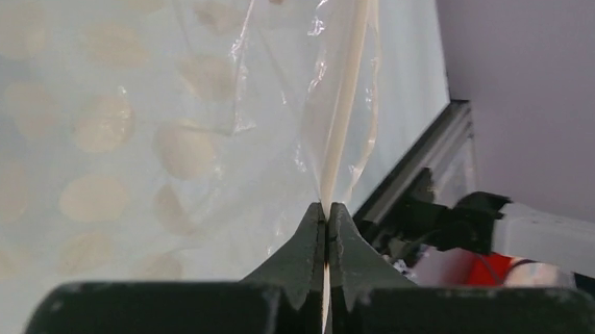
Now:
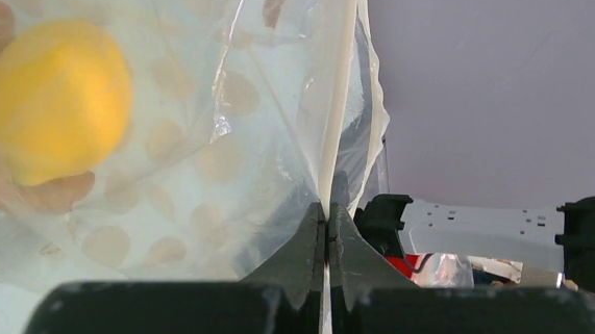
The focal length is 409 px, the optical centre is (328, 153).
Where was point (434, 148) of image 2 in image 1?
[528, 141]
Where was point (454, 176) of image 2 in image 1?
[554, 171]
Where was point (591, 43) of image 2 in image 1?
out of view
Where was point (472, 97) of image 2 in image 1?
[573, 83]
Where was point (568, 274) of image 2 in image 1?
out of view
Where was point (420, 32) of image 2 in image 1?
[510, 16]
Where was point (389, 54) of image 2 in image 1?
[476, 43]
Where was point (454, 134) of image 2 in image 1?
[553, 126]
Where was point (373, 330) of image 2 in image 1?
on the gripper
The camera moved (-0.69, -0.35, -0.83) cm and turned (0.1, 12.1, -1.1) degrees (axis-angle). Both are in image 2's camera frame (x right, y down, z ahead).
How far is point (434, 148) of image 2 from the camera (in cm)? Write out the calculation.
Match in image 1: (528, 141)
Lens distortion: small
Corrected for the turn = (528, 141) rotated by (-0.1, -12.1, 1.1) degrees = (430, 145)
Shift in x = 430 - 434 = -4 px, too small to triangulate
Estimated depth ≈ 84.6 cm
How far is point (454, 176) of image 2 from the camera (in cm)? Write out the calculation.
Match in image 1: (554, 171)
Lens distortion: small
Corrected for the turn = (554, 171) rotated by (-0.1, -12.1, 1.1) degrees = (451, 173)
Shift in x = 451 - 454 = -3 px, too small to triangulate
Estimated depth ≈ 86.1 cm
